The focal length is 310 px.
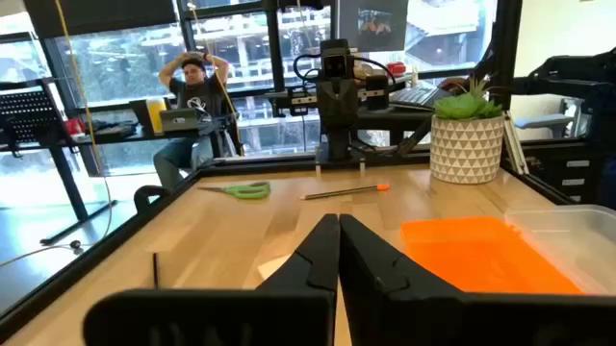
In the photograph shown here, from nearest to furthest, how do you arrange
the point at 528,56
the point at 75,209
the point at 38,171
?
the point at 528,56 < the point at 75,209 < the point at 38,171

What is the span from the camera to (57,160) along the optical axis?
2539 mm

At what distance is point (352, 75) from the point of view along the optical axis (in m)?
0.601

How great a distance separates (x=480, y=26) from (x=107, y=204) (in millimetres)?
4157

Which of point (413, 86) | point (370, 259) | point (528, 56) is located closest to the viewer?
point (370, 259)

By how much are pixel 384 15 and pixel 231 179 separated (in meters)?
0.926

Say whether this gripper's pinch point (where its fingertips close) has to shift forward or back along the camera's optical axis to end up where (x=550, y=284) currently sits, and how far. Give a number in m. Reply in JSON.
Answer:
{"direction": "forward", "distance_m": 0.212}

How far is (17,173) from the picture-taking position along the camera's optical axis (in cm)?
341.8

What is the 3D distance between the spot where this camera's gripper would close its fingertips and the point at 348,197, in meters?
0.502

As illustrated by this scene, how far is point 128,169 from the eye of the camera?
11.895 feet

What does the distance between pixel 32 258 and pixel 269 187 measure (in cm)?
250.9

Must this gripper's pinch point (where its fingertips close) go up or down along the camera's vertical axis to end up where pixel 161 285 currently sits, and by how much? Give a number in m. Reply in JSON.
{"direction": "down", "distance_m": 0.124}

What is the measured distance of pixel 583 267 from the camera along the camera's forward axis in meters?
0.351

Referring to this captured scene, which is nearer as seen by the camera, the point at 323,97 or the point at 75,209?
the point at 323,97

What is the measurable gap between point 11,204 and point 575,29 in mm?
5436

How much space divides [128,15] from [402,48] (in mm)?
3137

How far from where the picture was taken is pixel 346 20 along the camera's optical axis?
45.09 inches

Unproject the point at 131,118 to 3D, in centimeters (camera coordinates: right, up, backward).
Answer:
(-144.8, 46.4, -249.7)

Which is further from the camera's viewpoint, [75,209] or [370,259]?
[75,209]

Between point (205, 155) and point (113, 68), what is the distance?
204.3 cm

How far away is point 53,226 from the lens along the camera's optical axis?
2700 mm

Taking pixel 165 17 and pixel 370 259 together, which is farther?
pixel 165 17

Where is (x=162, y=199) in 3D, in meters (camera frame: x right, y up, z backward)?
(-0.312, -0.049, -0.652)

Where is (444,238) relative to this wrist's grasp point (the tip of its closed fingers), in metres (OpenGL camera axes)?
(0.174, -0.068, -0.319)

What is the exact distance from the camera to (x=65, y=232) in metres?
2.568

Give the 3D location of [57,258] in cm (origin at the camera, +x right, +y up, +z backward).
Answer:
(-180.3, -58.3, -219.2)

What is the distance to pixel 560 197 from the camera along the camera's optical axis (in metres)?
0.517
